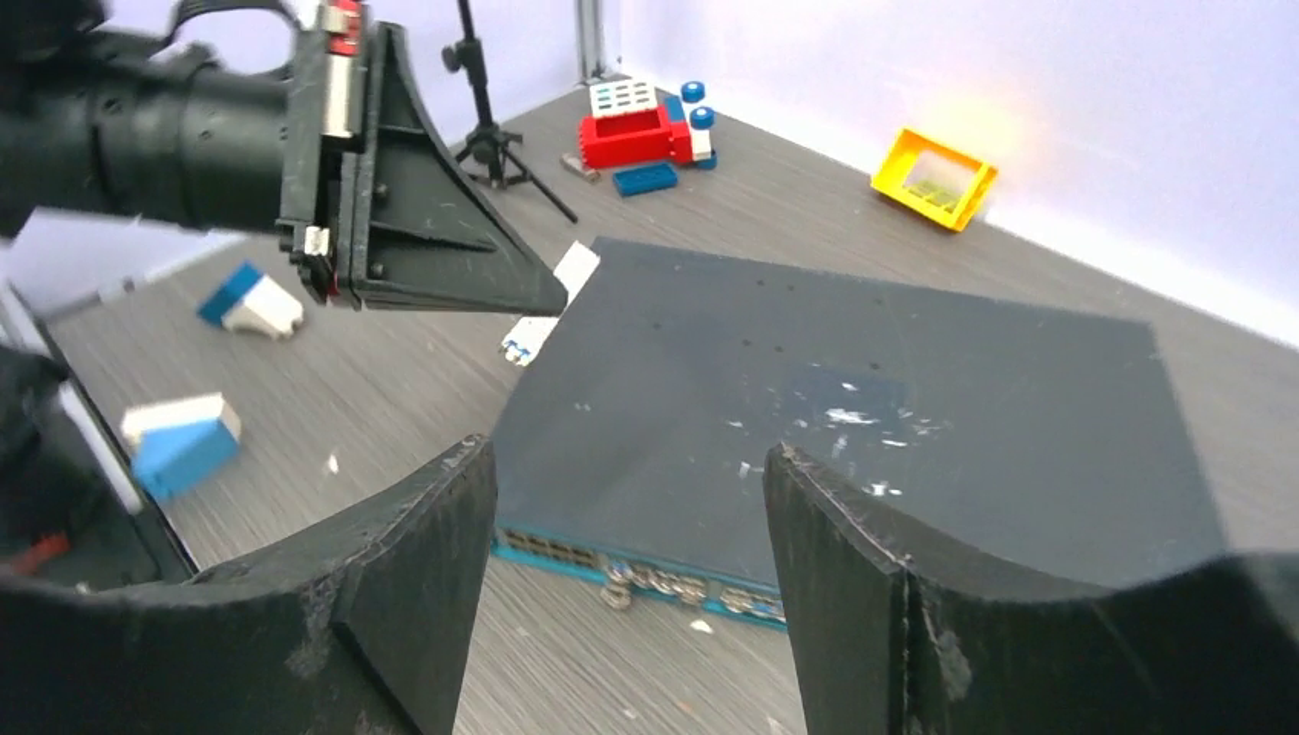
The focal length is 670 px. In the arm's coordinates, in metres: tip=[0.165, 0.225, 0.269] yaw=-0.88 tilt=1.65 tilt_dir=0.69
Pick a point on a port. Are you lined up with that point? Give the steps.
Port: pixel (529, 544)
Where the gripper would land if lowered straight down: below the image
Offset right in the image ~ -0.060 m
Offset up in the image ~ 0.114 m
Image right, in the arm's axes = (cos(yaw), sin(yaw)) = (cos(-0.88), sin(-0.88)) = (0.637, -0.771)
Image up, in the arm's axes = (-sin(yaw), cos(yaw)) = (0.771, 0.637)
Move = offset right * image right + offset up * image up = -0.060 * (0.637, -0.771) + 0.114 * (0.771, 0.637) = (0.050, 0.119) m
Target = tip + move = (0.165, 0.225) + (0.050, 0.119) = (0.215, 0.344) m
Length of the move = sqrt(0.050**2 + 0.119**2) = 0.129 m
Lined up (within 0.02 m)? 0.129 >= 0.02, so no
